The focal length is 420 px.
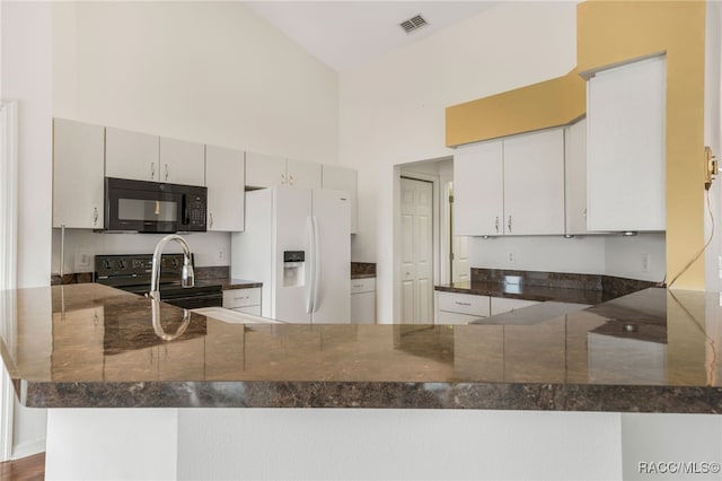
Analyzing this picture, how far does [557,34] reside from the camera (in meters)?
3.38

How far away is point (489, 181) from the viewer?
11.5 ft

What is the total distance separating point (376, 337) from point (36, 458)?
281 cm

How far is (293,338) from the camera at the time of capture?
2.73 feet

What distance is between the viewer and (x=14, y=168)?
2477 millimetres

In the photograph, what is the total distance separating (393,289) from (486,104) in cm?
216

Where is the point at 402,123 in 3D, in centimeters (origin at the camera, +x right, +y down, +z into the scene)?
(45, -127, 456)

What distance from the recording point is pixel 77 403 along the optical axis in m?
0.55

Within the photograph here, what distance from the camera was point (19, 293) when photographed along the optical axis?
1.68 m

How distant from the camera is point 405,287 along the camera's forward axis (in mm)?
4793

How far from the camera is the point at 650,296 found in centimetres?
162

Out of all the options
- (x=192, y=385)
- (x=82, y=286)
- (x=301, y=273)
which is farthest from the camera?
(x=301, y=273)

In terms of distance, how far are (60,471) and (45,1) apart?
2865mm

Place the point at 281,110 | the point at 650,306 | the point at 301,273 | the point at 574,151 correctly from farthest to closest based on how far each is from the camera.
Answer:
the point at 281,110, the point at 301,273, the point at 574,151, the point at 650,306

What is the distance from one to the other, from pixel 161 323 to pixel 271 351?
0.46m

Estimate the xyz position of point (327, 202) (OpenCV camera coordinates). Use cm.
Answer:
(-33, -37, 410)

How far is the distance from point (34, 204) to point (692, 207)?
350 cm

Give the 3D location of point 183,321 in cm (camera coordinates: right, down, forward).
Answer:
(-45, 21, 107)

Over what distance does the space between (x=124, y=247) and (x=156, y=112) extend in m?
1.23

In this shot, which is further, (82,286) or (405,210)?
(405,210)

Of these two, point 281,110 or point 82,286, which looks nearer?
point 82,286

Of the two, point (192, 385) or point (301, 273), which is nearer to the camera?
point (192, 385)

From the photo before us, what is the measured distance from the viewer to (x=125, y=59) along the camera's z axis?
352cm
